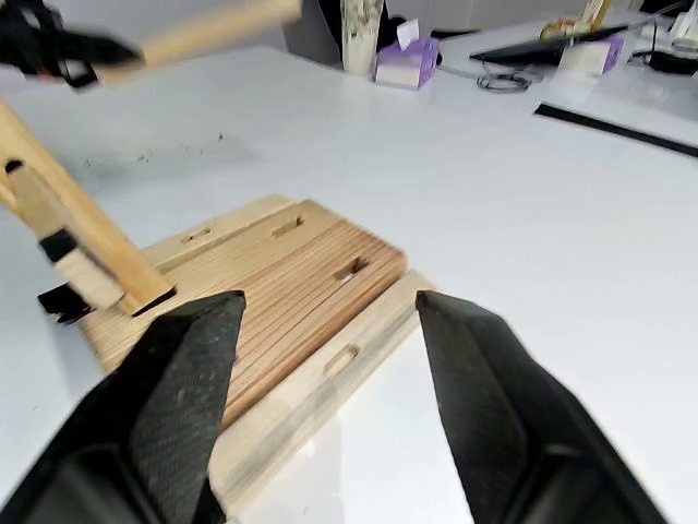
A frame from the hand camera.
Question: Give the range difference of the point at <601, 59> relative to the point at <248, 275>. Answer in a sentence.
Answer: Depth difference is 43 centimetres.

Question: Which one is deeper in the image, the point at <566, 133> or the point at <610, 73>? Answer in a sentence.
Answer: The farther one is the point at <610, 73>.

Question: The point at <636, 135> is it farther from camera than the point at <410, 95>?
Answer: no

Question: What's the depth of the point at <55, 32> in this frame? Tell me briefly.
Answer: Maybe 27 centimetres.

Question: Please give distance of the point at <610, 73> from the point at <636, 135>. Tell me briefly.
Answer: Approximately 34 centimetres.

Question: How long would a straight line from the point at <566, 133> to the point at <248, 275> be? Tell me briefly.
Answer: Close to 54 centimetres.

